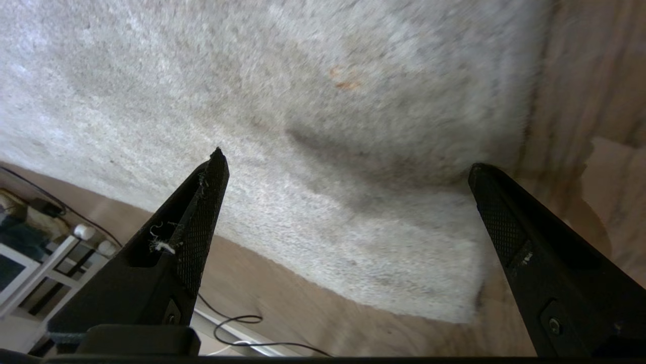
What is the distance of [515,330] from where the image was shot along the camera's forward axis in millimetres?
279

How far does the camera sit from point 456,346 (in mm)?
374

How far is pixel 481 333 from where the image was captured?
1.035 feet
